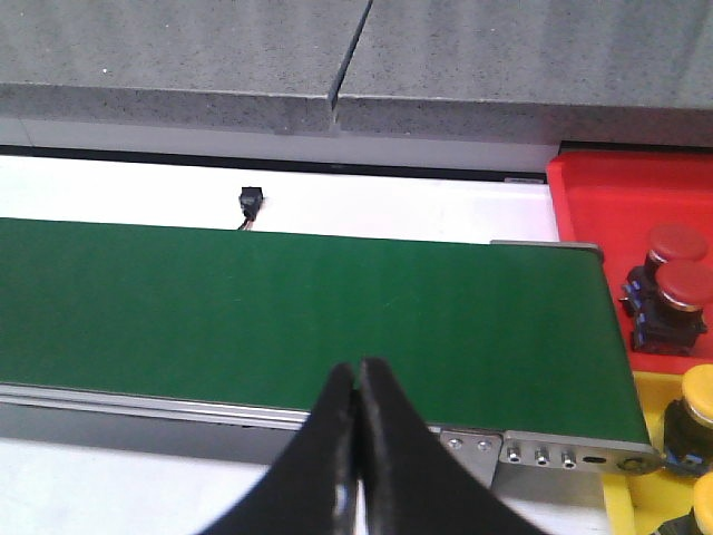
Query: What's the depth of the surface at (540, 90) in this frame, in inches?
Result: 20.1 inches.
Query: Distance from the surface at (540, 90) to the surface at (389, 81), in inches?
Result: 5.6 inches.
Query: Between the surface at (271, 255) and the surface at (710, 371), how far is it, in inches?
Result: 11.2 inches.
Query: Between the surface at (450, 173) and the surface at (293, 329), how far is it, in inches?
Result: 11.8 inches.
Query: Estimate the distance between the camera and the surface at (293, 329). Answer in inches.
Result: 14.0 inches.
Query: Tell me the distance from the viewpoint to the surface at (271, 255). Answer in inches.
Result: 15.9 inches.
